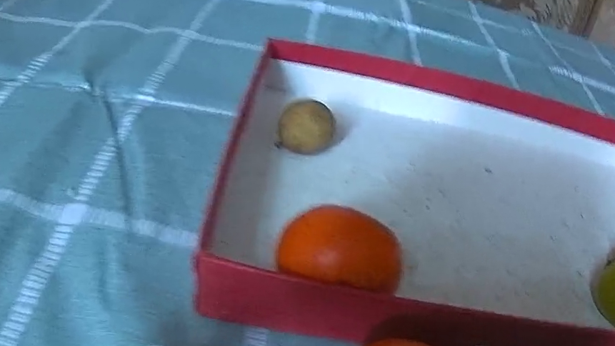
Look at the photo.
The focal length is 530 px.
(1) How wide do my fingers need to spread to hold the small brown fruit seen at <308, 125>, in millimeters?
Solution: 30 mm wide.
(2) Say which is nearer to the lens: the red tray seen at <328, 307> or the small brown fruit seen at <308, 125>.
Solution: The red tray is the nearer one.
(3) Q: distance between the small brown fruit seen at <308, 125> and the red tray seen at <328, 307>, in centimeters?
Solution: About 11.5 cm, straight-line.
